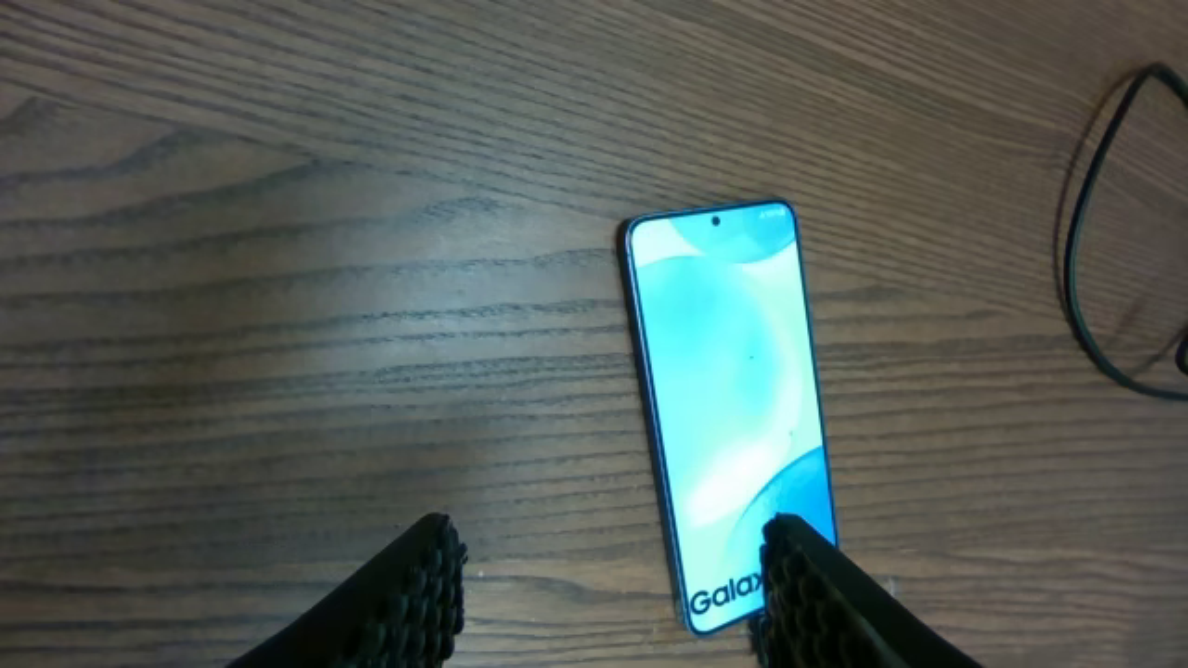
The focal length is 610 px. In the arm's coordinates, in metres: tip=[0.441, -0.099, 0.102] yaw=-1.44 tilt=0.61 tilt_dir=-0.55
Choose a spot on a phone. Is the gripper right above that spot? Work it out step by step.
Phone: at (715, 290)
Spot straight below the gripper: (453, 437)
Error right in the picture ≈ 0.093 m
Error up in the picture ≈ 0.051 m
Picture right, in the arm's axes = (cos(yaw), sin(yaw)) = (cos(-1.44), sin(-1.44)) = (0.130, -0.991)
Picture up, in the arm's axes = (-sin(yaw), cos(yaw)) = (0.991, 0.130)
Move = error right × picture right + error up × picture up = 0.093 × (0.130, -0.991) + 0.051 × (0.991, 0.130) = (0.063, -0.086) m
Goal = tip + move = (0.441, -0.099) + (0.063, -0.086) = (0.504, -0.185) m
Distance to move = √(0.063² + (-0.086)²) = 0.107 m
Lined up (within 0.02 m)? 0.107 ≥ 0.02, so no
